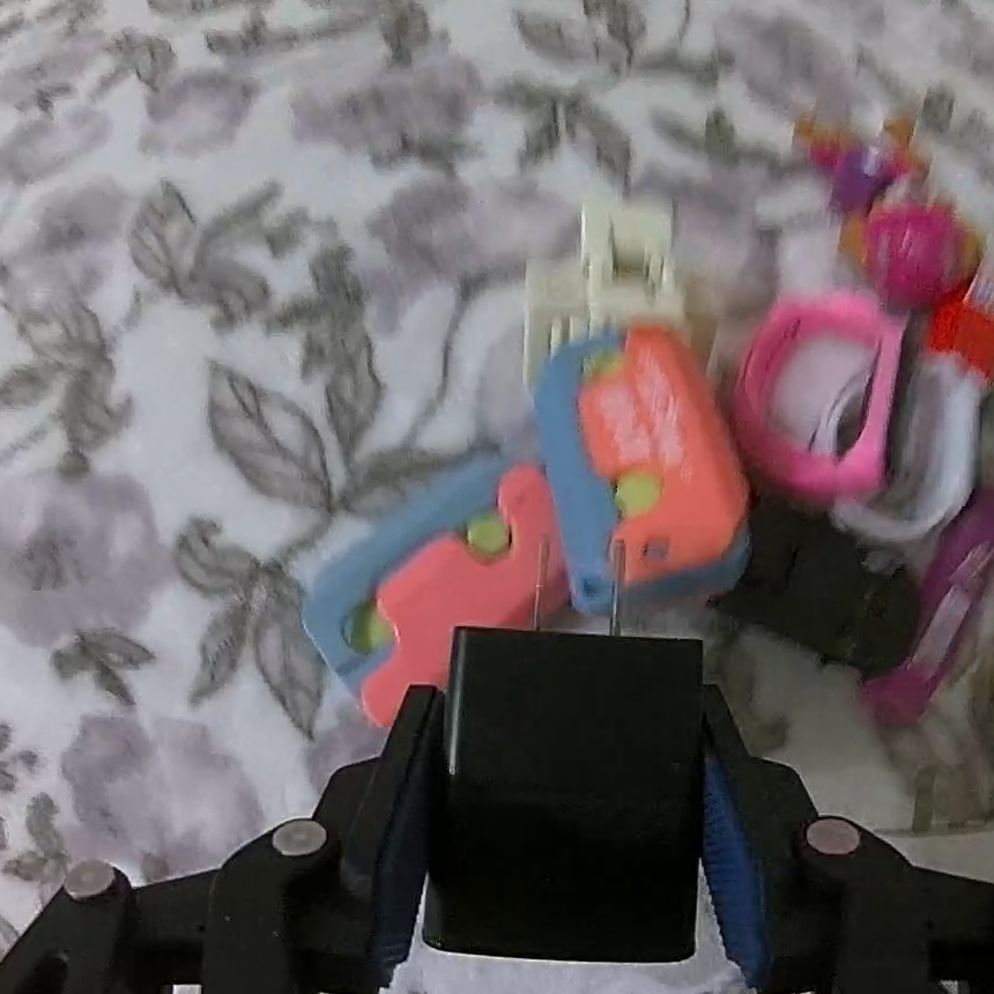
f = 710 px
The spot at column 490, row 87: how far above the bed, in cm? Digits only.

0.0

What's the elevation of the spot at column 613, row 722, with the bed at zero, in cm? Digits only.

8.9

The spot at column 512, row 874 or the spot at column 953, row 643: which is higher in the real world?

spot at column 512, row 874

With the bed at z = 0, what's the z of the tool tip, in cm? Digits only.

5.4

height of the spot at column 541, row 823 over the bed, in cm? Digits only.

9.0

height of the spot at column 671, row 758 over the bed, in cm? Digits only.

9.0

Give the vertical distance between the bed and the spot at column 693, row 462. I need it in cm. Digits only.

4.3

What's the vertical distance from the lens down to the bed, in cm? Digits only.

18.9

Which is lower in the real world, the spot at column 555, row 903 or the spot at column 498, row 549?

spot at column 498, row 549

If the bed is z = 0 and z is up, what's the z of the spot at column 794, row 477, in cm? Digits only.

1.9

